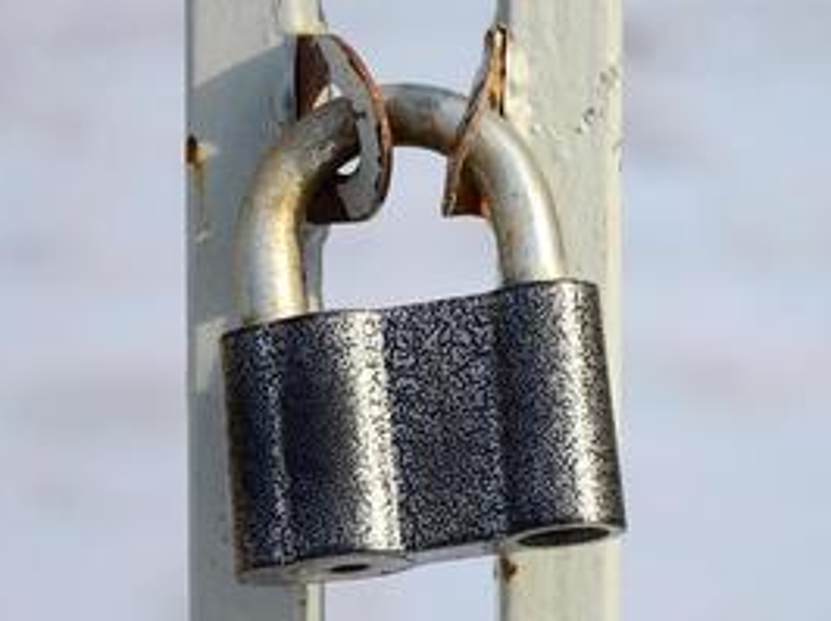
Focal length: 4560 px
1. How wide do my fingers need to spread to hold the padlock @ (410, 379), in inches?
3.1 in.
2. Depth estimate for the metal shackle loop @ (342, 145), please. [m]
0.976 m.
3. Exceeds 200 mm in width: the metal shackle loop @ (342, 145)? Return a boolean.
False
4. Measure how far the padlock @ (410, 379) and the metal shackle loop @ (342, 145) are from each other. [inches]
2.3 in.
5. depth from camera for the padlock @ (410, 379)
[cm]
95.0 cm.
